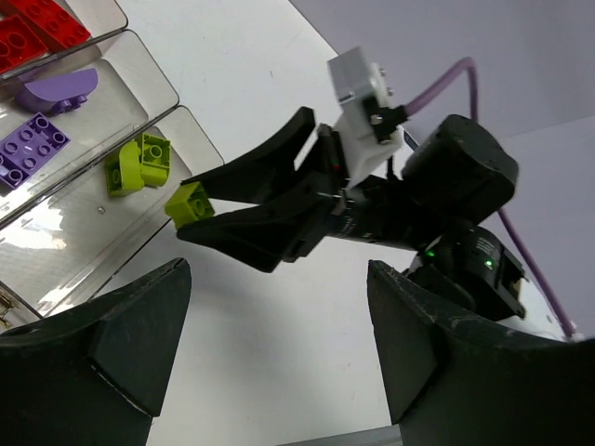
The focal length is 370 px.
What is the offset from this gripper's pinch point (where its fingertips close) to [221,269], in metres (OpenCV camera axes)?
(-0.079, 0.037, 0.301)

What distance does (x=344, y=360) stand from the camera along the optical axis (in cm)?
61.7

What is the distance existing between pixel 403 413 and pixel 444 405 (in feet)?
0.10

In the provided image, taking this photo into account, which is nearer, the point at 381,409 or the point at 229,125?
the point at 229,125

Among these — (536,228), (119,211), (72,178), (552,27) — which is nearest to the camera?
(72,178)

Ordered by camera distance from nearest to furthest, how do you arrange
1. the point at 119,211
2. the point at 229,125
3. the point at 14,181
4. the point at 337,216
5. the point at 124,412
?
the point at 124,412 < the point at 337,216 < the point at 14,181 < the point at 119,211 < the point at 229,125

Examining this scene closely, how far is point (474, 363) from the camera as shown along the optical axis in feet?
0.20

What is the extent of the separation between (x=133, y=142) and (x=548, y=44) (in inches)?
29.45

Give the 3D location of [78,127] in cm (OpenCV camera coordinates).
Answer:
(-20.2, -9.4, 34.5)

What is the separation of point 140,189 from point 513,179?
0.31 m

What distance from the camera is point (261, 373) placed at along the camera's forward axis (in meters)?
0.47

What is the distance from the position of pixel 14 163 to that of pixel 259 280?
11.84 inches

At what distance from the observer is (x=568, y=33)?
2.113 feet

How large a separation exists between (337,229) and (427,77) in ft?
2.15

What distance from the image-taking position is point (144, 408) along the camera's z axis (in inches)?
4.09

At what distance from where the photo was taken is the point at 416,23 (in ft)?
2.15

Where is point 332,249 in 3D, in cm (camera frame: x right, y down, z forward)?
(7.2, 4.0, 63.1)

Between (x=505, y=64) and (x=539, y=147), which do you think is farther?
(x=539, y=147)

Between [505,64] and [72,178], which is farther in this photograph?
[505,64]

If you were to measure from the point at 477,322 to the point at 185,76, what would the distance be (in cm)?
45.2

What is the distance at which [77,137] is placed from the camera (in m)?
0.34

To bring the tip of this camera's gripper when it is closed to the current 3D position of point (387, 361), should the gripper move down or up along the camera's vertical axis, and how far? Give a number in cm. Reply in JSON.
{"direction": "down", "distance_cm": 2.7}

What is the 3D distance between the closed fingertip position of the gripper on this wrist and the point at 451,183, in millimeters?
163

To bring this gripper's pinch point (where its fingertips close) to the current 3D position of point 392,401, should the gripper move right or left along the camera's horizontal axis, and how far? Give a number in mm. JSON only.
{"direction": "right", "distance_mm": 37}

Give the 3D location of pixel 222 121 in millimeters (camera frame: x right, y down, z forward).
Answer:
(-90, -140, 484)

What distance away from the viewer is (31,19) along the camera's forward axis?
304 millimetres

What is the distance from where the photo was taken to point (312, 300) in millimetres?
575
